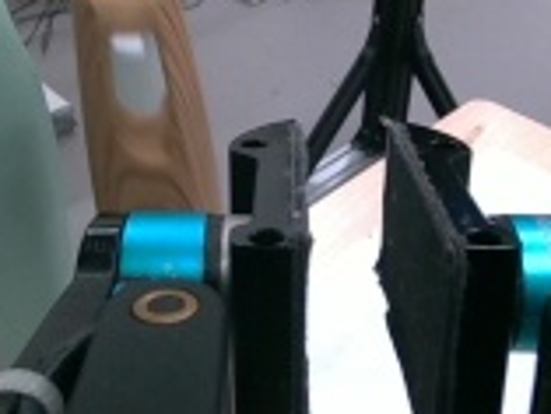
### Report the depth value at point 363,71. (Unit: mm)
1620 mm.

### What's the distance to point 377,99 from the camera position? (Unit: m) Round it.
1.69 m.

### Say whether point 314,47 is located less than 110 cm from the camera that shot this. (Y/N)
N.

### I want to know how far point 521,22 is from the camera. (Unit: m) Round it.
2.30 m.

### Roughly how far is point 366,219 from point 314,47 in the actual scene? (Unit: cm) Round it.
154 cm.

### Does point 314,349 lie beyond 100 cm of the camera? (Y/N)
N.

